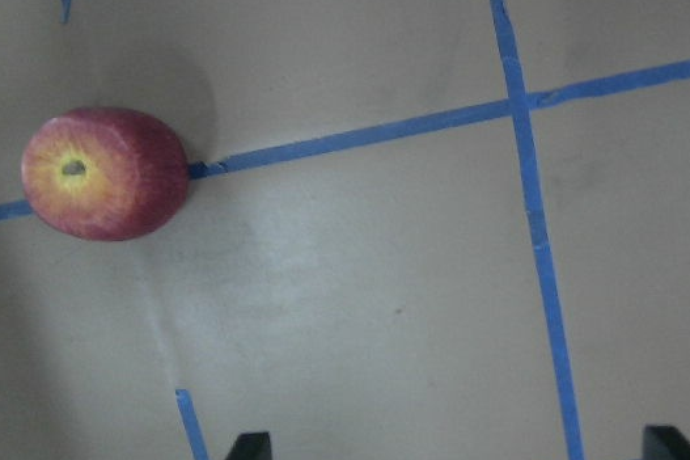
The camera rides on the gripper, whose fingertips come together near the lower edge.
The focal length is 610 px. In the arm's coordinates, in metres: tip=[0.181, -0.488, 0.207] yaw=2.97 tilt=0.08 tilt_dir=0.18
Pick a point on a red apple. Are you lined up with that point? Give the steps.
Red apple: pixel (105, 169)
Going straight down, the gripper lands at: (454, 268)
Error right in the picture ≈ -0.177 m
Error up in the picture ≈ 0.067 m
Picture right, in the arm's axes = (cos(yaw), sin(yaw)) = (cos(2.97), sin(2.97)) = (-0.985, 0.171)
Picture up, in the arm's axes = (-sin(yaw), cos(yaw)) = (-0.171, -0.985)
Move = error right × picture right + error up × picture up = -0.177 × (-0.985, 0.171) + 0.067 × (-0.171, -0.985) = (0.163, -0.096) m
New position = tip + move = (0.181, -0.488) + (0.163, -0.096) = (0.344, -0.584) m
Length of the move = √(0.163² + (-0.096)²) = 0.189 m
Lined up (within 0.02 m)? 0.189 ≥ 0.02, so no
